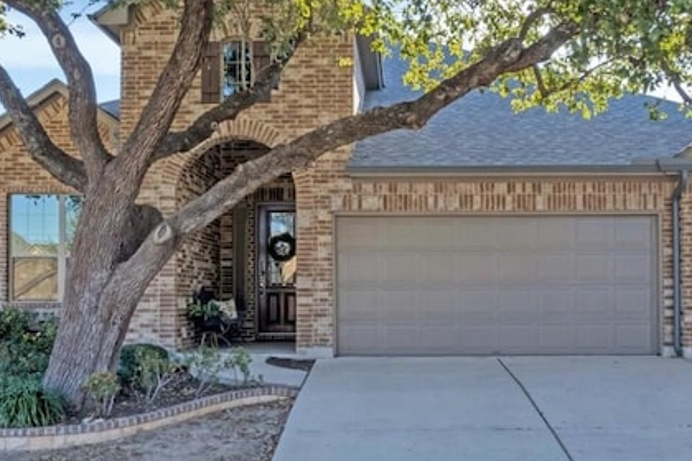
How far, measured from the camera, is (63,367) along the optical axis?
7705 mm

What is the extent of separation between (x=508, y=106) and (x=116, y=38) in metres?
6.63

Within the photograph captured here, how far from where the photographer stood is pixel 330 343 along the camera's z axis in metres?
11.2

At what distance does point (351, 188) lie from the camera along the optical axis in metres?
11.1

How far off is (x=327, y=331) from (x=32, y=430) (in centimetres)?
488

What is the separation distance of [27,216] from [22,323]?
280 cm

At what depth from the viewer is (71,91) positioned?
8.07 metres

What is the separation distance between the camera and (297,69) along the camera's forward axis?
11.4 meters

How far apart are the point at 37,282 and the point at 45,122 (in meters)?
2.42

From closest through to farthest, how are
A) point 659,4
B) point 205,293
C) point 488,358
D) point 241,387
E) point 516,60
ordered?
point 659,4 < point 516,60 < point 241,387 < point 488,358 < point 205,293

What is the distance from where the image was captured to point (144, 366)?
26.8ft

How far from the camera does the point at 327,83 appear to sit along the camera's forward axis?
11.4 m

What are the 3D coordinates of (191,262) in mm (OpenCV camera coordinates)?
(-2393, 490, 12368)

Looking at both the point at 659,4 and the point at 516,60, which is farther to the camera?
the point at 516,60

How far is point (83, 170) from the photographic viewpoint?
27.2 feet

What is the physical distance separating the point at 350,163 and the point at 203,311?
3265mm

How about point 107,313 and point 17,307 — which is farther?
point 17,307

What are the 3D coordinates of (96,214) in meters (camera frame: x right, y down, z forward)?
(-2.45, -0.17, 7.86)

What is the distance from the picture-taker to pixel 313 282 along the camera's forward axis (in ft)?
36.7

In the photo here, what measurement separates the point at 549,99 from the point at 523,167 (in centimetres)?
129

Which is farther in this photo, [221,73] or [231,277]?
[231,277]

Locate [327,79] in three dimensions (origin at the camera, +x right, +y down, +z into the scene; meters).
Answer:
(-0.28, -2.24, 11.36)

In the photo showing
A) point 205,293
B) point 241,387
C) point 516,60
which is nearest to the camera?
point 516,60
